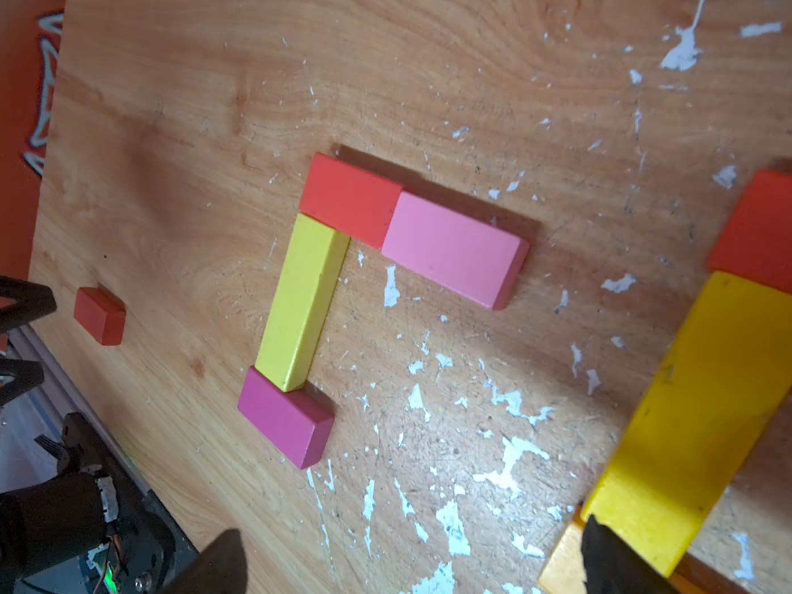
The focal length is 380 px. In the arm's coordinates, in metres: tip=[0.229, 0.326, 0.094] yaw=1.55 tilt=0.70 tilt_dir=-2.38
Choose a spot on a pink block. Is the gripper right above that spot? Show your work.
Pink block: pixel (469, 255)
Where the gripper would land: (512, 460)
Error right in the picture: about -0.013 m
Error up in the picture: about 0.081 m
Picture right, in the arm's axes = (cos(yaw), sin(yaw)) = (cos(1.55), sin(1.55)) = (0.021, 1.000)
Picture up, in the arm's axes = (-sin(yaw), cos(yaw)) = (-1.000, 0.021)
Move = error right * picture right + error up * picture up = -0.013 * (0.021, 1.000) + 0.081 * (-1.000, 0.021) = (-0.081, -0.011) m
New position = tip + move = (0.229, 0.326) + (-0.081, -0.011) = (0.148, 0.315) m
Length of the move = sqrt((-0.081)^2 + (-0.011)^2) = 0.082 m
Lined up (within 0.02 m)? 0.082 >= 0.02, so no
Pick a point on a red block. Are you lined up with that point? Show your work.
Red block: pixel (349, 199)
Where the gripper would land: (512, 460)
Error right in the picture: about -0.076 m
Error up in the picture: about 0.112 m
Picture right, in the arm's axes = (cos(yaw), sin(yaw)) = (cos(1.55), sin(1.55)) = (0.021, 1.000)
Picture up, in the arm's axes = (-sin(yaw), cos(yaw)) = (-1.000, 0.021)
Move = error right * picture right + error up * picture up = -0.076 * (0.021, 1.000) + 0.112 * (-1.000, 0.021) = (-0.114, -0.074) m
New position = tip + move = (0.229, 0.326) + (-0.114, -0.074) = (0.115, 0.252) m
Length of the move = sqrt((-0.114)^2 + (-0.074)^2) = 0.136 m
Lined up (within 0.02 m)? 0.136 >= 0.02, so no
